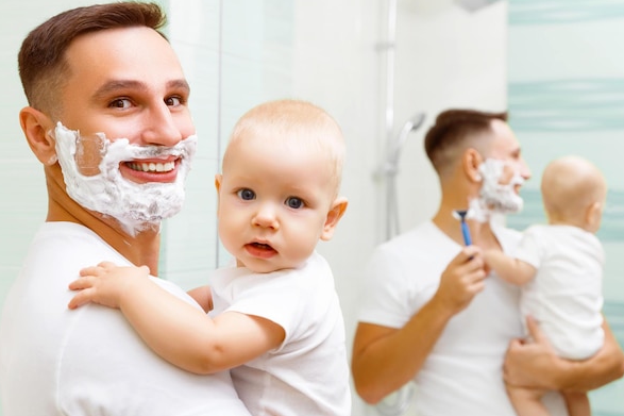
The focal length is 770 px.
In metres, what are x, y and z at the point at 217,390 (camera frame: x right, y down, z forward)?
(-0.10, 0.20, 0.84)

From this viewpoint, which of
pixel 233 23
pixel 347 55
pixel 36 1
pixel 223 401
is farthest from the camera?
pixel 347 55

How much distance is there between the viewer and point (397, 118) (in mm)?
2498

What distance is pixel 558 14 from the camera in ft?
7.71

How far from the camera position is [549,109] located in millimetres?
2346

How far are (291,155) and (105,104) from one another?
8.9 inches

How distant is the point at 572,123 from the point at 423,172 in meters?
0.50

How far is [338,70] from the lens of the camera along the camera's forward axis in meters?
2.15

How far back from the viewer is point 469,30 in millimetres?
2504

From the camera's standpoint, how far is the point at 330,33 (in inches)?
82.9

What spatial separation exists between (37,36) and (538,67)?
180 cm

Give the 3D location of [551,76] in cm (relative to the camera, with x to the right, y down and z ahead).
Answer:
(73, -40, 235)

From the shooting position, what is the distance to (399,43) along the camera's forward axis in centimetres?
249

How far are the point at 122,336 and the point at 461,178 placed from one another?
1297mm

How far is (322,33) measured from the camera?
2.06m

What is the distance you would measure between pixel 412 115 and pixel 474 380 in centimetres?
100

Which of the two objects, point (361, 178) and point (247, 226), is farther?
point (361, 178)

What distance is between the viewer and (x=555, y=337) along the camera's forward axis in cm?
179

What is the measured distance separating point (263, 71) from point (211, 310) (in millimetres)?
783

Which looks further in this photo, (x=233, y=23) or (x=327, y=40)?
(x=327, y=40)

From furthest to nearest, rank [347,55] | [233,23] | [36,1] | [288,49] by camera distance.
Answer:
[347,55] → [288,49] → [233,23] → [36,1]

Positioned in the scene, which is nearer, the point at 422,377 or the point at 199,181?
the point at 199,181

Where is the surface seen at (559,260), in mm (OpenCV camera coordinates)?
(579, 122, 1799)
